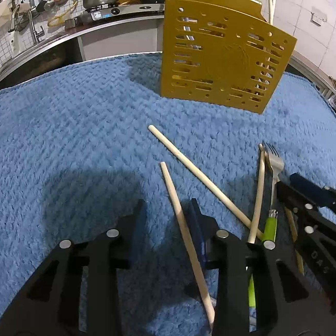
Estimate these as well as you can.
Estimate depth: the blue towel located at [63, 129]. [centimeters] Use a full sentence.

The blue towel located at [63, 129] sits 15.9 centimeters from the camera.

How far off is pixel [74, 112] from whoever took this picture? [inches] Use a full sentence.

The depth of pixel [74, 112] is 6.8 inches.

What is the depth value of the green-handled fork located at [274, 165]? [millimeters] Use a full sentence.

Along the camera's viewing axis, the green-handled fork located at [274, 165] is 138 millimeters out.

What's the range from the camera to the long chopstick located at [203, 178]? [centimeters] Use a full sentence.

Along the camera's viewing axis, the long chopstick located at [203, 178] is 13.7 centimeters out.

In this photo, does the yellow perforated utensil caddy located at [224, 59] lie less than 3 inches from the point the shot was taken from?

No

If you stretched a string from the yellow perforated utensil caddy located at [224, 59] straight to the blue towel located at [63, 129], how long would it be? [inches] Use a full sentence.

The estimated distance from the blue towel located at [63, 129] to the yellow perforated utensil caddy located at [224, 59] is 8.0 inches.

